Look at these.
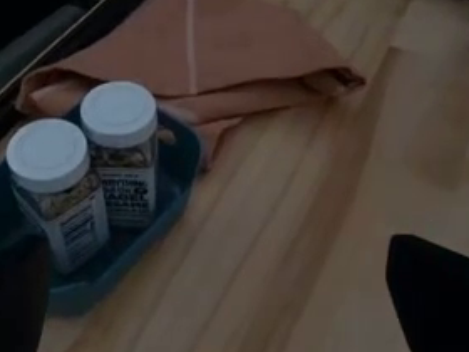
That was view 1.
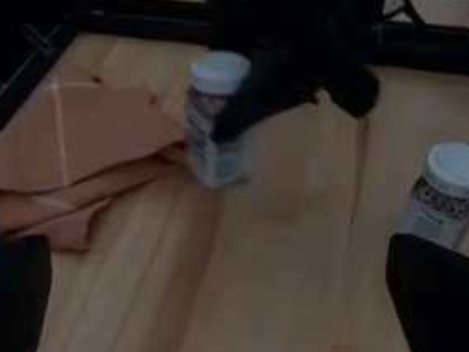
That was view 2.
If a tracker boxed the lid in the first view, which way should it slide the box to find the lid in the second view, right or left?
right

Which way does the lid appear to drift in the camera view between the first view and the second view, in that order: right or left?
right

